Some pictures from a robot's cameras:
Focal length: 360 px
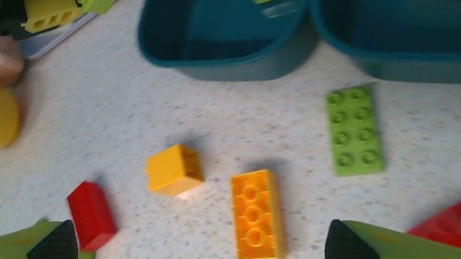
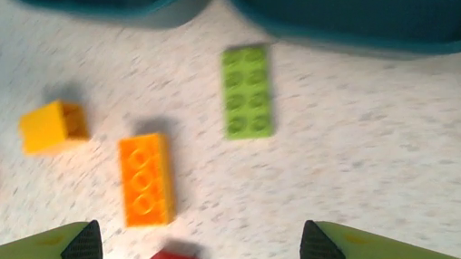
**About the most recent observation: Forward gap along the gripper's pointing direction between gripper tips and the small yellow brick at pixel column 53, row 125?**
I'd say 16.3 centimeters.

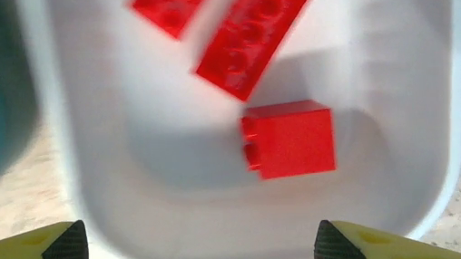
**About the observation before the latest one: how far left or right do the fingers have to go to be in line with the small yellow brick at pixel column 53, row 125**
Roughly 10.9 centimeters to the left for the small yellow brick at pixel column 53, row 125.

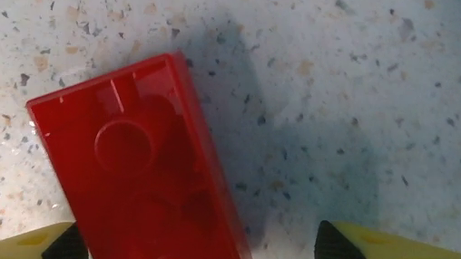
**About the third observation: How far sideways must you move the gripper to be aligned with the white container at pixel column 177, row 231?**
1.1 centimeters to the left, roughly.

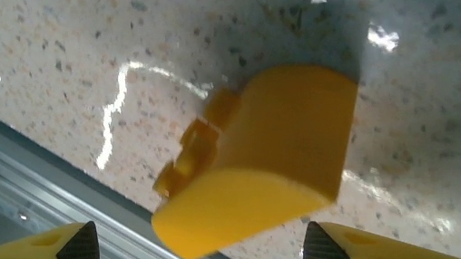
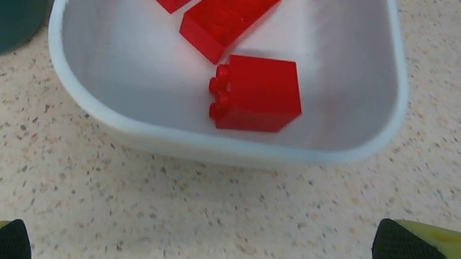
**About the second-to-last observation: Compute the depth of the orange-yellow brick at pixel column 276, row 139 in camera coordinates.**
The orange-yellow brick at pixel column 276, row 139 sits about 6.6 centimeters away.

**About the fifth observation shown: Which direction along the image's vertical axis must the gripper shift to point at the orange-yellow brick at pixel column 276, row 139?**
Up, toward the orange-yellow brick at pixel column 276, row 139.

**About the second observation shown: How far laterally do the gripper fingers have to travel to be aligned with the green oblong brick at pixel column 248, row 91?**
My estimate is 3.4 centimeters to the right.

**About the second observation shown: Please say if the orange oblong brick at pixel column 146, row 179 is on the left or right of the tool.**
Confirmed: left.

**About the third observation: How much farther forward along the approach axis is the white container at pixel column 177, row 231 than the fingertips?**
Something like 6.6 centimeters.

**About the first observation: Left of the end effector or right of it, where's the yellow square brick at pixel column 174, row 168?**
The answer is left.

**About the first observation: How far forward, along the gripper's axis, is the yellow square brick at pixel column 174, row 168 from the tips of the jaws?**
Estimated 18.1 centimeters.

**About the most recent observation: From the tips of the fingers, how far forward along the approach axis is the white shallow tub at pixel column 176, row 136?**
4.7 centimeters from the fingertips.

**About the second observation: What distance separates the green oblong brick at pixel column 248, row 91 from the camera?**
24.7 centimeters, roughly.

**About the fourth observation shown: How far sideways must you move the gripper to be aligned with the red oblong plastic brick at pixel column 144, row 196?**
1.2 centimeters to the left to line up with the red oblong plastic brick at pixel column 144, row 196.

